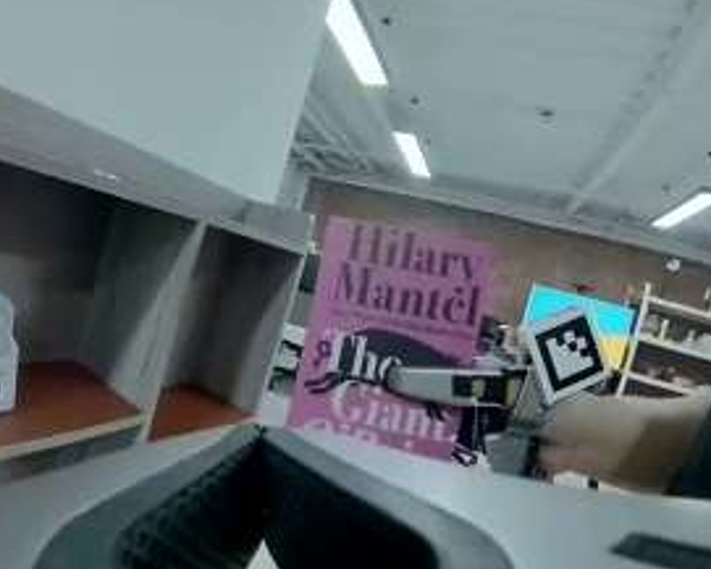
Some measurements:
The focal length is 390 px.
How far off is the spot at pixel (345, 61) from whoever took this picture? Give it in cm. 280.4 centimetres.
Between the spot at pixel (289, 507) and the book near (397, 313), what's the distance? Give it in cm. 29.4 centimetres.
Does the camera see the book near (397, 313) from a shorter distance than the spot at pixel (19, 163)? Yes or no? No.
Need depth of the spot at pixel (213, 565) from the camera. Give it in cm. 8.6 centimetres.
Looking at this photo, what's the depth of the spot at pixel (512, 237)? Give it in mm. 4596 millimetres.
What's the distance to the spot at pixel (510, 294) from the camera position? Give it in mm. 4544 millimetres.
